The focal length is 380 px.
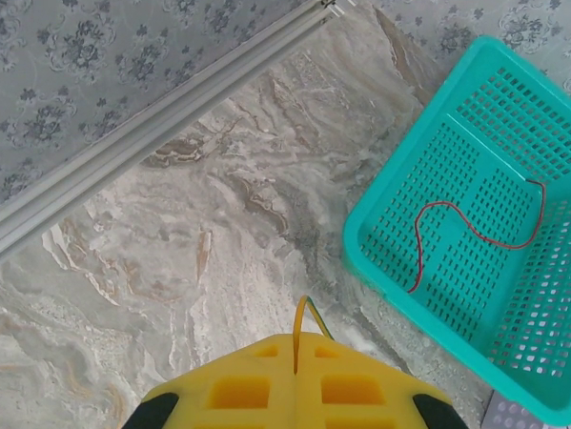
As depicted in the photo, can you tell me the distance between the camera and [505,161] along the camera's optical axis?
51.9cm

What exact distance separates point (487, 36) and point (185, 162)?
382mm

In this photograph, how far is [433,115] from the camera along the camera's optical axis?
37.5 centimetres

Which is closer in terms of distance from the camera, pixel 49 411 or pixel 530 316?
pixel 49 411

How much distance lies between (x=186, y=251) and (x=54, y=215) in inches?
4.97

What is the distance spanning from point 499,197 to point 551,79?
168 mm

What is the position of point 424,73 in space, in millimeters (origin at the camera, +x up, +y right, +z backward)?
(206, 204, -543)

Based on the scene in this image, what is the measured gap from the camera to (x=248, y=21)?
495 millimetres

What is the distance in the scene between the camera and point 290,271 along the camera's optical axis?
395 millimetres

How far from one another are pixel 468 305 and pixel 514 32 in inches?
13.99

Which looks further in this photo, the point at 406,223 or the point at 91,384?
the point at 406,223

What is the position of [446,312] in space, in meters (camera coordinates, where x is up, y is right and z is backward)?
(-0.112, 0.185, -0.424)

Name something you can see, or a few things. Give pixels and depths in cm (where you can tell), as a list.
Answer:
- red cable (476, 232)
- teal basket (380, 272): 30.4 cm

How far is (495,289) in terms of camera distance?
451mm

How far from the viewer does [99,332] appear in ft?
1.089

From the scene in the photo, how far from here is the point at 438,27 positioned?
1.763ft

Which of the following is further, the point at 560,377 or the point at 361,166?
the point at 361,166

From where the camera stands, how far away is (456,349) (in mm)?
303
